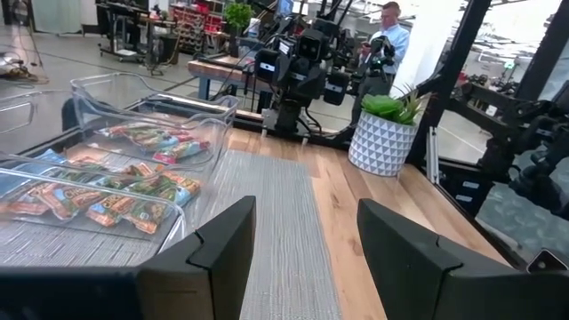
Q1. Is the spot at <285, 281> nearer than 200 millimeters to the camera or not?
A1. no

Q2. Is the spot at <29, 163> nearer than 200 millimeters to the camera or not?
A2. no

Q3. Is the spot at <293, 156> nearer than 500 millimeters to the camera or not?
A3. no

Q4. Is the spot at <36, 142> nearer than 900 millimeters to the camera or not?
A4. yes

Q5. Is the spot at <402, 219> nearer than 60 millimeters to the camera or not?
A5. no

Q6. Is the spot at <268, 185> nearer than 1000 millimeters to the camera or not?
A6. yes

